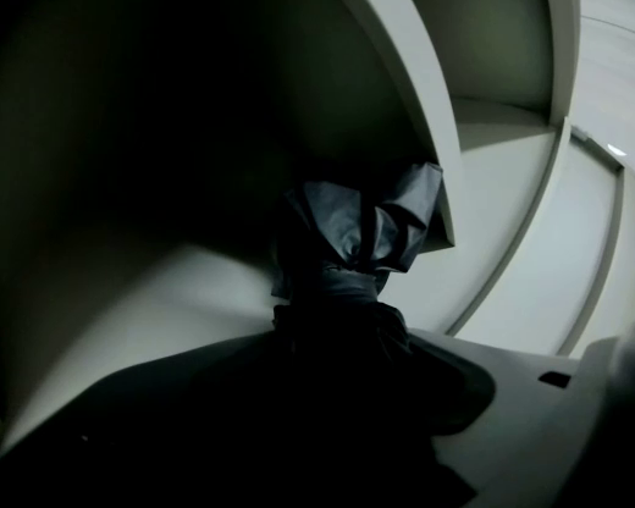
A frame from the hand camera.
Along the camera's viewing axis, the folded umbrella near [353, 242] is 112 millimeters out.
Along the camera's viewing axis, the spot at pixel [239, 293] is 233 millimeters out.
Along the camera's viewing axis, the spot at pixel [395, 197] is 101 millimeters out.
